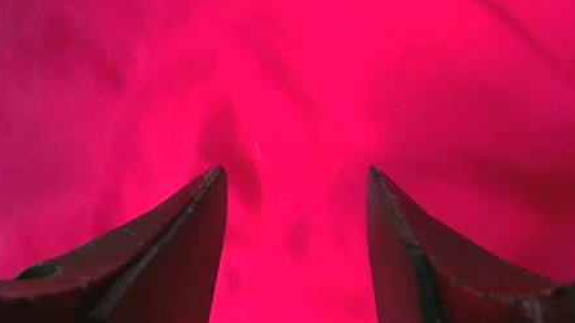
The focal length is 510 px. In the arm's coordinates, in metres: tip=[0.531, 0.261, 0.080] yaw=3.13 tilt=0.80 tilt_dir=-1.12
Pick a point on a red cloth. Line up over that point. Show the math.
Red cloth: pixel (455, 23)
Going straight down, the gripper lands at: (352, 147)
Error right in the image ~ 0.035 m
Error up in the image ~ 0.045 m
Image right, in the arm's axes = (cos(yaw), sin(yaw)) = (cos(3.13), sin(3.13)) = (-1.000, 0.012)
Image up, in the arm's axes = (-sin(yaw), cos(yaw)) = (-0.012, -1.000)
Move = error right * image right + error up * image up = 0.035 * (-1.000, 0.012) + 0.045 * (-0.012, -1.000) = (-0.036, -0.045) m
Target = tip + move = (0.531, 0.261) + (-0.036, -0.045) = (0.495, 0.216) m
Length of the move = sqrt((-0.036)**2 + (-0.045)**2) = 0.058 m
Lined up before the move (within 0.02 m)? 0.058 >= 0.02, so no
